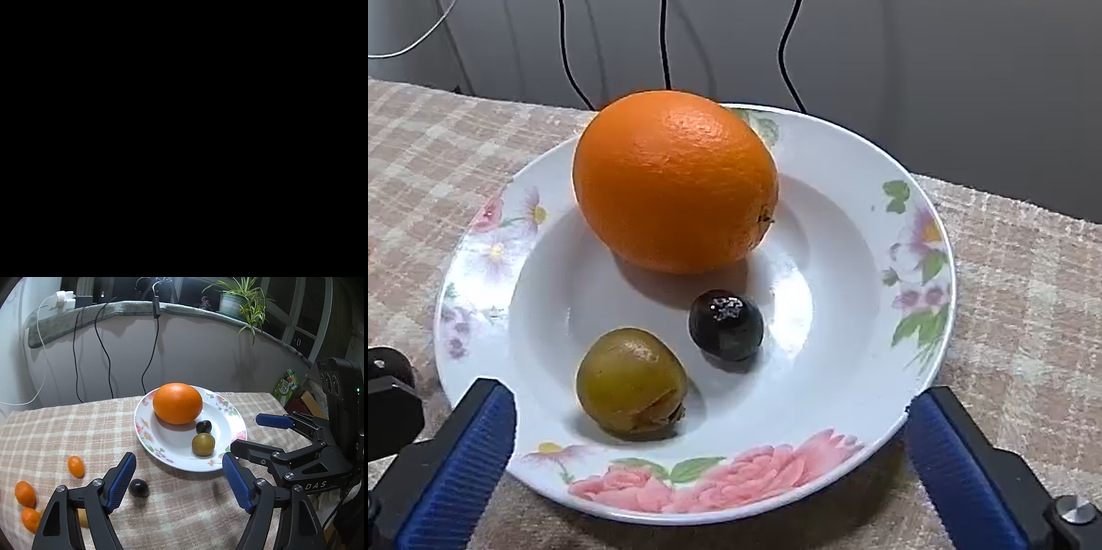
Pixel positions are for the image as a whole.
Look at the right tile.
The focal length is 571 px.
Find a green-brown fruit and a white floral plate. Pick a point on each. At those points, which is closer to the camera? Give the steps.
Green-brown fruit: pixel (631, 385), depth ~ 15.8 cm
White floral plate: pixel (733, 487), depth ~ 13.7 cm
Compare the depths: 13.7 < 15.8
Answer: white floral plate
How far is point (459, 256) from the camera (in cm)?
20.1
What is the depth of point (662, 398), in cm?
16.0
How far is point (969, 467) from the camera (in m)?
0.083
